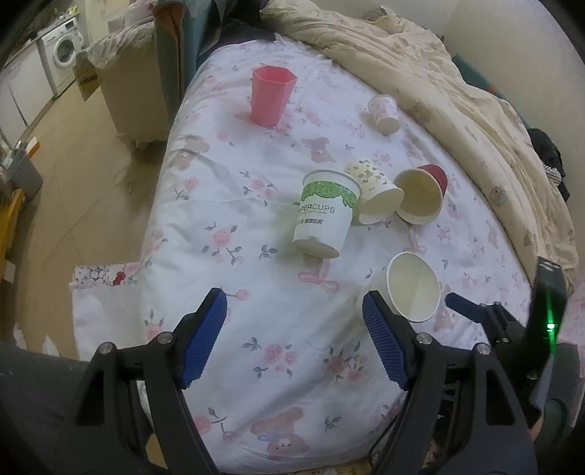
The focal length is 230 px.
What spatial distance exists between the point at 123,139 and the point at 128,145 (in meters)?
0.045

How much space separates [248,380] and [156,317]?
0.344ft

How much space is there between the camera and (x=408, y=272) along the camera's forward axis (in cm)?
21.2

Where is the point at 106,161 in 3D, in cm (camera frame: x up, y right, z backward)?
(35.3, -90.4, -76.0)

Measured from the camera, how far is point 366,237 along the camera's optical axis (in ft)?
0.969

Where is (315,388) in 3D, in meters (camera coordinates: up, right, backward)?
(-0.156, 0.022, -0.189)

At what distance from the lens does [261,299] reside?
0.723 feet

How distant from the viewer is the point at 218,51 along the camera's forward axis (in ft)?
1.309

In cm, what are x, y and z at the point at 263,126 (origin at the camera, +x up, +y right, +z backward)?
(18.0, -5.1, -34.3)

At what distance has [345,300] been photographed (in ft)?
0.810

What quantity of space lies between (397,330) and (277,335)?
0.150m

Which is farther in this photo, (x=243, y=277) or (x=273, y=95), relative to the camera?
(x=273, y=95)

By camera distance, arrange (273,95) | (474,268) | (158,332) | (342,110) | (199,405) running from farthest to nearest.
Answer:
1. (342,110)
2. (474,268)
3. (273,95)
4. (158,332)
5. (199,405)

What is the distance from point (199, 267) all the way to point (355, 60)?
0.672m

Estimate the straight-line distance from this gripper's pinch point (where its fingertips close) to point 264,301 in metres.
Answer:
0.100

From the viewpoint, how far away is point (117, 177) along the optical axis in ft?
2.433

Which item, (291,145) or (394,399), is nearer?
(394,399)

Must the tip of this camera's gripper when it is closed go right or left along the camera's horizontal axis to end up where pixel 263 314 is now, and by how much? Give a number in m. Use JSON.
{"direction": "left", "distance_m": 0.030}

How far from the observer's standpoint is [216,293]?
11.2 centimetres

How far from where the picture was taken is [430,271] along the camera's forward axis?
0.659ft

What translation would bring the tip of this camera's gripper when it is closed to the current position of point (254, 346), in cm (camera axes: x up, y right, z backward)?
(-7.2, -3.7, -6.3)

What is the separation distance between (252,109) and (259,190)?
161mm

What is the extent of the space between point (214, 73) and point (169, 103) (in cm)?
14.4

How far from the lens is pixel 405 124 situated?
0.453 meters

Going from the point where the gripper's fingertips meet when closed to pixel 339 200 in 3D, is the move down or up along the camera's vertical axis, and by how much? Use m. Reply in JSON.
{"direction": "up", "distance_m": 0.070}

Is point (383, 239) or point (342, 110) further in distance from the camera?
point (342, 110)

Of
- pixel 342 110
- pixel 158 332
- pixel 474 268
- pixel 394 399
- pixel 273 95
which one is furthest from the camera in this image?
pixel 342 110
